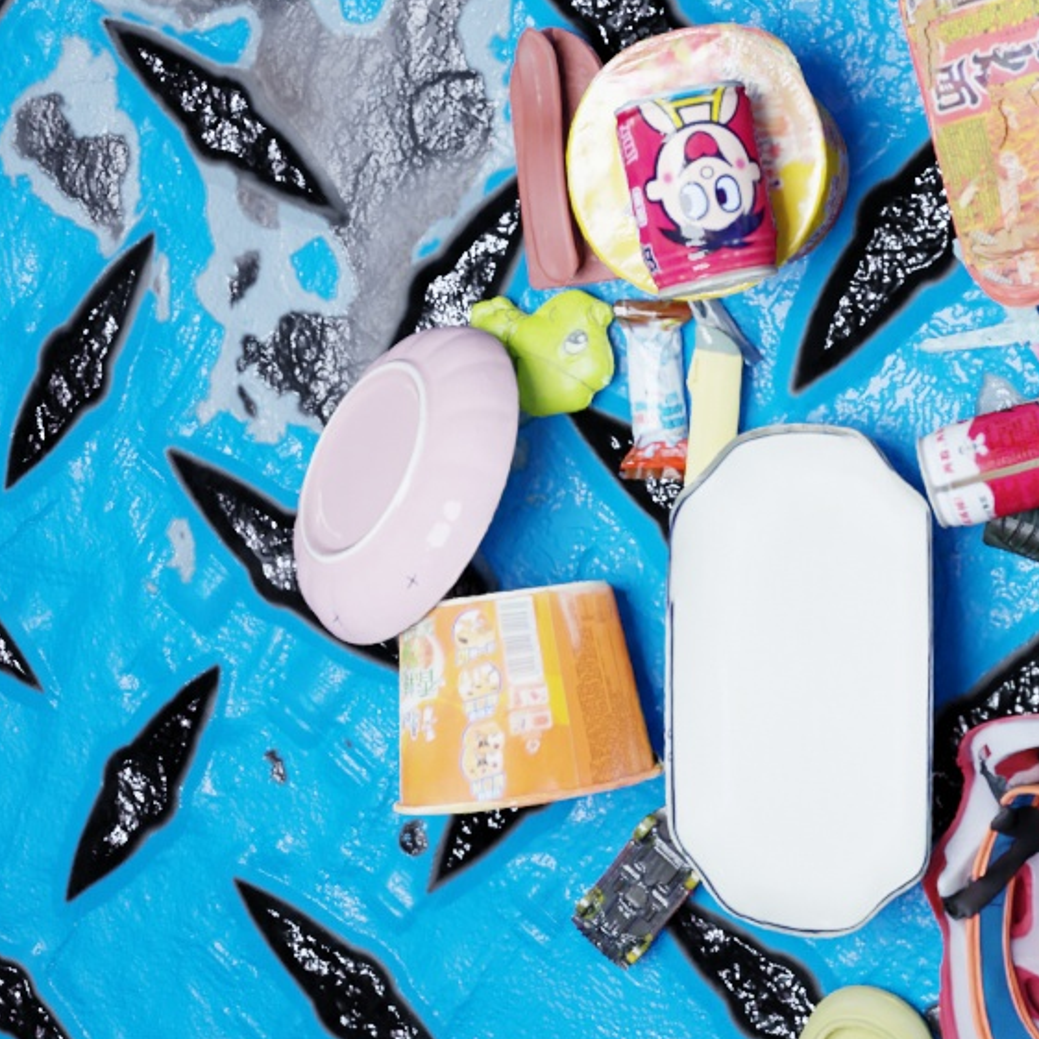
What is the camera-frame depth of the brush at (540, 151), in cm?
95.1
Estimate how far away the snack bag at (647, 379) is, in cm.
96.5
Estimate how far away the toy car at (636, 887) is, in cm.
98.5
